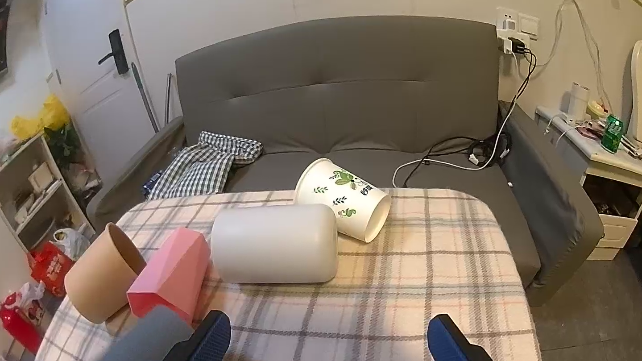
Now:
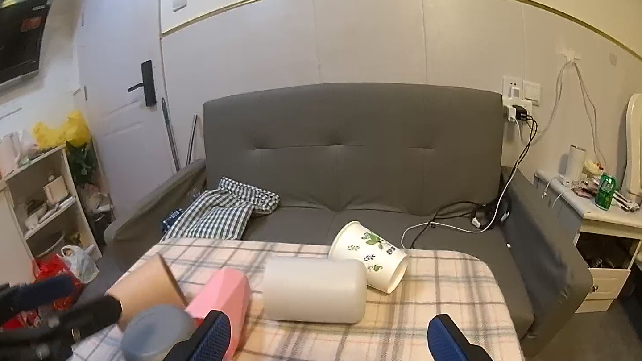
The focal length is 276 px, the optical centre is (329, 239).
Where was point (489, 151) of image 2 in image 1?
[484, 83]
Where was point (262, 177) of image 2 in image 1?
[242, 125]
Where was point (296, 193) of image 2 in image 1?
[279, 139]
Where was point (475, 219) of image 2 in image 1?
[473, 156]
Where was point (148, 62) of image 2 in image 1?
[116, 31]
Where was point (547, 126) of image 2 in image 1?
[547, 61]
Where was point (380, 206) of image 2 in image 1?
[369, 144]
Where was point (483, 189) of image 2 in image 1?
[480, 125]
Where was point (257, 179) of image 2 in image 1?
[237, 128]
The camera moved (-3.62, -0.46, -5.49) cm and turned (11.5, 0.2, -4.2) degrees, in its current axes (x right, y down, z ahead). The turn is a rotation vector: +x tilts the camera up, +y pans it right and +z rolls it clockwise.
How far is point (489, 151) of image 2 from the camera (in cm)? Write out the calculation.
In image 1: (484, 83)
Lens distortion: too large to triangulate
Depth ≈ 78.3 cm
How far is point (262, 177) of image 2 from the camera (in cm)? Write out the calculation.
In image 1: (242, 125)
Lens distortion: too large to triangulate
Depth ≈ 102.2 cm
